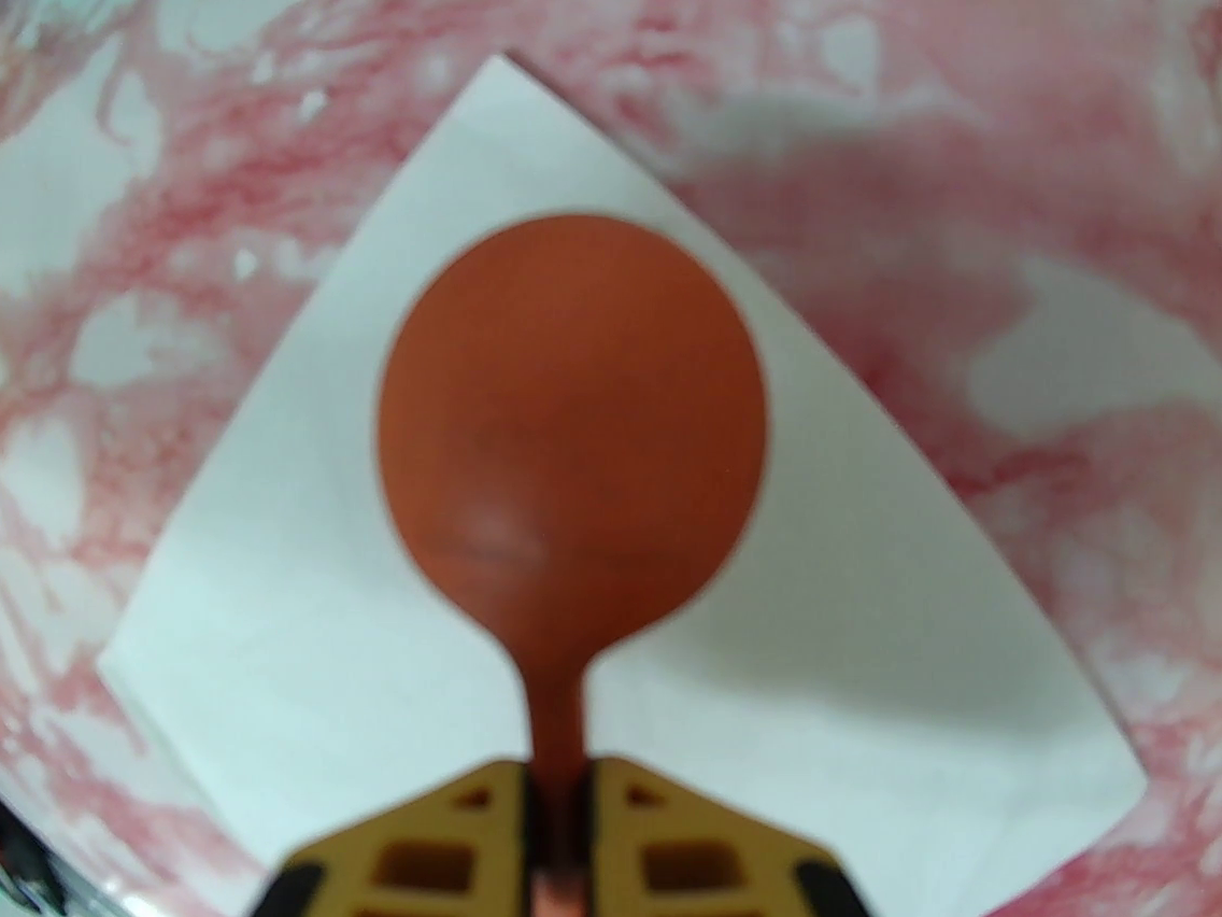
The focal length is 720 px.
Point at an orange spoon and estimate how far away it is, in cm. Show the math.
Pixel: (573, 425)
Endpoints: (376, 440), (693, 595)
Size in the image = sqrt((693 - 376)^2 + (595 - 440)^2) = 353 px
Actual size: about 3.5 cm
Depth = focal length * actual size / size in the image = 720 * 3.5 / 353 = 7.1 cm
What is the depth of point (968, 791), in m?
0.108
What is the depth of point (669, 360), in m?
0.067
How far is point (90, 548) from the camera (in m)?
0.174
